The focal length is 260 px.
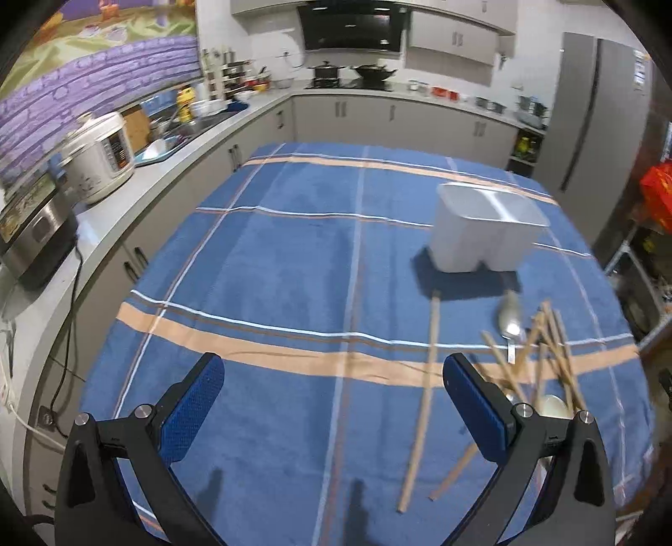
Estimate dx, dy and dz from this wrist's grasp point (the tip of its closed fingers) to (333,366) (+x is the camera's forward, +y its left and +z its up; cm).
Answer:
(10.0, 0.1, -4.5)

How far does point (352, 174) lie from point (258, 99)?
61.80 inches

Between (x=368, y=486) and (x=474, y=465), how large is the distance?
3.83 inches

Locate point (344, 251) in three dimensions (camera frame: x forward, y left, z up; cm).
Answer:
(33.2, -1.2, 3.7)

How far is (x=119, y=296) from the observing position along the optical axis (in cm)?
51.2

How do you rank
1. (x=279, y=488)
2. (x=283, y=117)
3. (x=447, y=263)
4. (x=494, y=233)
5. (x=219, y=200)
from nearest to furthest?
1. (x=279, y=488)
2. (x=494, y=233)
3. (x=447, y=263)
4. (x=219, y=200)
5. (x=283, y=117)

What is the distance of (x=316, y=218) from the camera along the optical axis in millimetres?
379

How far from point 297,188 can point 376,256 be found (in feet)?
0.697

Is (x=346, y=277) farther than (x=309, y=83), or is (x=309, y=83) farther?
(x=309, y=83)

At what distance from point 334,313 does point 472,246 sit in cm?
18.2

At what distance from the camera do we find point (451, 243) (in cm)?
27.9

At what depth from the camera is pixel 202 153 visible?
0.788 metres

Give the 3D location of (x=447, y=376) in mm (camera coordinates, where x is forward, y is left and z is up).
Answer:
(103, -51, -44)

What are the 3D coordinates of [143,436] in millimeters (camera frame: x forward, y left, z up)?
(49, 56, -45)

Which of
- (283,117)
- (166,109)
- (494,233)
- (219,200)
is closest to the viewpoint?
(494,233)

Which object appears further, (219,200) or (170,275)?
(219,200)

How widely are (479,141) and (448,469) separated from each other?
2381 millimetres

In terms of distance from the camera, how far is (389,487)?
0.156 m

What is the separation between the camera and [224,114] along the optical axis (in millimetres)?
1127

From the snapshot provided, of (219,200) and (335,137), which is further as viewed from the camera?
(335,137)

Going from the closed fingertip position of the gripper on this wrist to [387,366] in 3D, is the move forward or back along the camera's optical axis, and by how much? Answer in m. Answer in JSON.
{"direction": "forward", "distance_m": 0.100}

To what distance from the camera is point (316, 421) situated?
19.6 cm

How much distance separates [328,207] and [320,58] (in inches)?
95.04

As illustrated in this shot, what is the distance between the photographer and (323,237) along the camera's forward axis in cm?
35.0

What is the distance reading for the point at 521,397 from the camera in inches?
7.32

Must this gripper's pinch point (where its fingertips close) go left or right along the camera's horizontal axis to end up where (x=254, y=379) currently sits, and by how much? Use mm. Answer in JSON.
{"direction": "left", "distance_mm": 74}

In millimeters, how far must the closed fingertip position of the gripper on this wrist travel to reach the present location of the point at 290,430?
117
